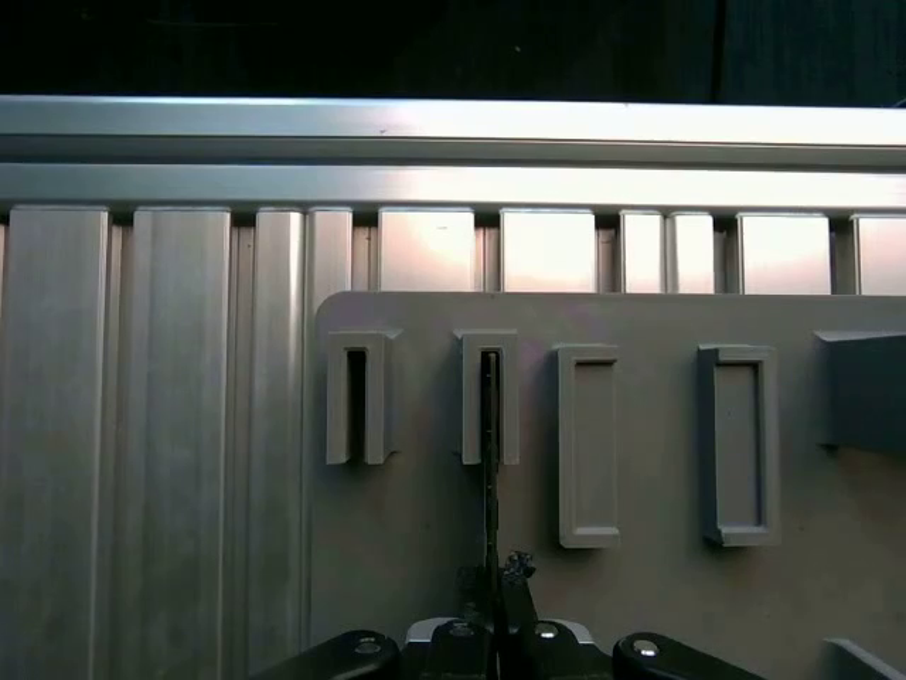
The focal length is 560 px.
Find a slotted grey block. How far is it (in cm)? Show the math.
Location: (738, 374)
Opposite edges: (737, 345), (740, 545)
Span in the image = √((740 - 737)² + (545 - 345)²) = 200 px
True span ≈ 5.8 cm
Distance from the camera = focal length · true span / span in the image = 560 · 5.8 / 200 = 16.2 cm
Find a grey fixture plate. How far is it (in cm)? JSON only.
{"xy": [394, 524], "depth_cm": 17.1}
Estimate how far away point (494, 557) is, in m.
0.15
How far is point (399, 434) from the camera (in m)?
0.17
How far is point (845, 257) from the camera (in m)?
0.19
